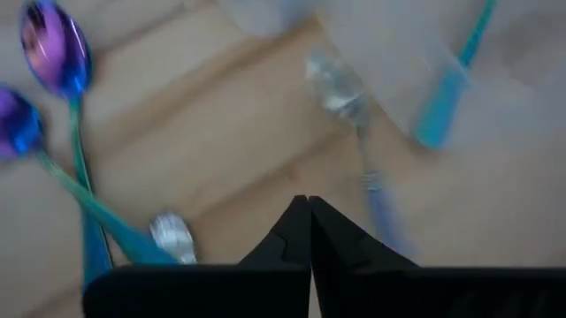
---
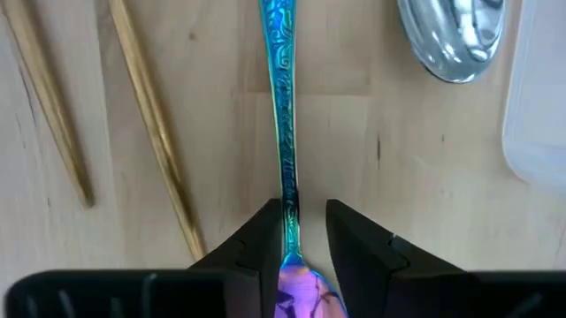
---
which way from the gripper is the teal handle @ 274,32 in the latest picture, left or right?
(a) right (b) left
b
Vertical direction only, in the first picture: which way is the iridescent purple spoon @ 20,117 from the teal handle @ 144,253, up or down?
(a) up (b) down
a
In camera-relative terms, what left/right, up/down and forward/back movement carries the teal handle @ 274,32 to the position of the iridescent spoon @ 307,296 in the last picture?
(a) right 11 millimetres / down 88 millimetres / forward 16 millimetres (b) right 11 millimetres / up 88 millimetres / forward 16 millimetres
a
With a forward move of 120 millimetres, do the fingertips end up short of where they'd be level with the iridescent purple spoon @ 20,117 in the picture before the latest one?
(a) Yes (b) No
b
